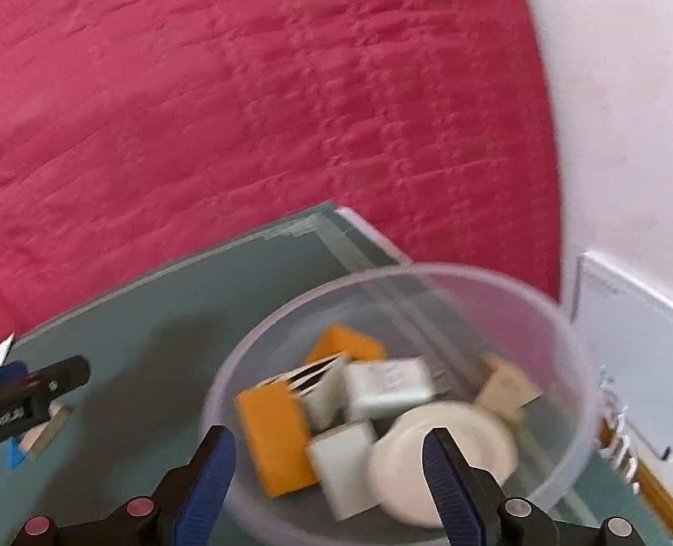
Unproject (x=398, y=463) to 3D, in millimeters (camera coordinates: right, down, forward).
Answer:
(29, 86, 153)

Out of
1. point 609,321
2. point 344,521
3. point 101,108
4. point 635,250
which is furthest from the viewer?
point 609,321

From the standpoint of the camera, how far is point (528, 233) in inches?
28.11

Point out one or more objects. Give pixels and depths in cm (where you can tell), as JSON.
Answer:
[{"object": "small white dish", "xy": [407, 465], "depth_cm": 15.2}, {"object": "wooden block", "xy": [47, 431]}, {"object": "white panel", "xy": [642, 349], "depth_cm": 57.1}, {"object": "white charger", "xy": [387, 389], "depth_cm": 18.4}, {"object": "clear plastic bowl", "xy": [563, 440]}]

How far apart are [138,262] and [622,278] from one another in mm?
907

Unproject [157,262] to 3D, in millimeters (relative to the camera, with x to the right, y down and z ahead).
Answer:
(-291, -25, 568)

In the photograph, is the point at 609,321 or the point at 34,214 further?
the point at 609,321

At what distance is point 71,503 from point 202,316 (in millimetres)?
234

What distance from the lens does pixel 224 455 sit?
0.094 meters

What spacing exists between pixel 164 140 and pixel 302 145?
21.2cm

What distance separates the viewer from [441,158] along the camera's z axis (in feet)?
2.030

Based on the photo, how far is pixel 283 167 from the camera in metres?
0.572

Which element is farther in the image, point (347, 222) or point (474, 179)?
point (474, 179)

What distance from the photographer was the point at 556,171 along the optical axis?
2.252 ft

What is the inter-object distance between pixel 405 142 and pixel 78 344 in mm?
583

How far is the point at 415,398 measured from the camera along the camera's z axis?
0.596ft

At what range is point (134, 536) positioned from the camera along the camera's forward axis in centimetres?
5.2

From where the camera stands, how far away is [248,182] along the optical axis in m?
0.566
